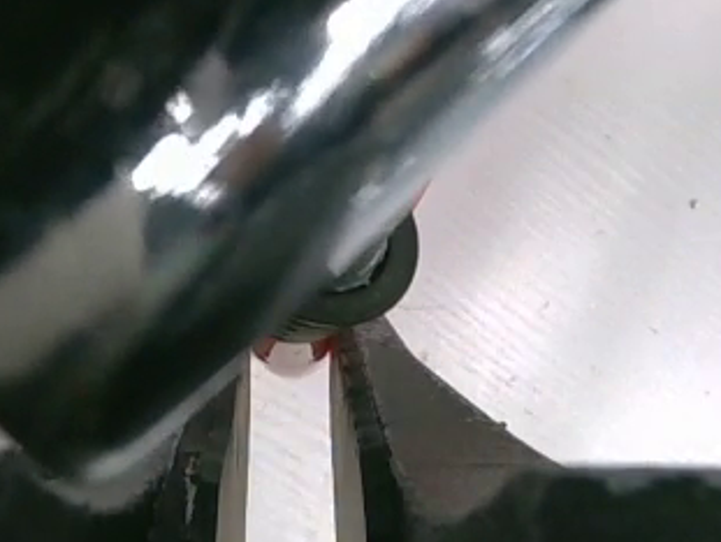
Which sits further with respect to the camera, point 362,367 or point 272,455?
point 272,455

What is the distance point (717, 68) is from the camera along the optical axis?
0.329m

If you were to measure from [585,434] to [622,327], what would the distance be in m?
0.037

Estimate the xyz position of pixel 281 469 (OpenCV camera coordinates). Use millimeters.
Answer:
(-23, 57, 269)

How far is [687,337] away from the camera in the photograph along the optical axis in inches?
12.49

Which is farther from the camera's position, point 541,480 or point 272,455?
point 272,455

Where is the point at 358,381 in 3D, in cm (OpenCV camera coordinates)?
(0.0, 1.2, 10.0)

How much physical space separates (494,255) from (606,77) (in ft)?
0.250

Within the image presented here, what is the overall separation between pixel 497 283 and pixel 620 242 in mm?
48

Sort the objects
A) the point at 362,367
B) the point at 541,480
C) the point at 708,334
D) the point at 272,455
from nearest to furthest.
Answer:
the point at 541,480 < the point at 362,367 < the point at 272,455 < the point at 708,334

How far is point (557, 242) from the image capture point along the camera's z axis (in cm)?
30.4

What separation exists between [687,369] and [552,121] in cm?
9.5

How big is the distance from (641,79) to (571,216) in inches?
2.25

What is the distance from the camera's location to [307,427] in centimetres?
27.3

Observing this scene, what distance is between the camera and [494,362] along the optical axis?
0.294m

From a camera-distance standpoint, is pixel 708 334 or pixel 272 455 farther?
pixel 708 334

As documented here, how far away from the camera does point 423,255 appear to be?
0.946ft

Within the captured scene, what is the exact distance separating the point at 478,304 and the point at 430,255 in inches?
0.87

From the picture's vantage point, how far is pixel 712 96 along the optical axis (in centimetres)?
32.8

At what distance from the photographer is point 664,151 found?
0.320 m

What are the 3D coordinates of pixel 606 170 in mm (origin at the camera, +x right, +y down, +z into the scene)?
(82, -35, 311)

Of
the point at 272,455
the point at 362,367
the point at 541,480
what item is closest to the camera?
the point at 541,480

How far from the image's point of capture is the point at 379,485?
2.77 inches
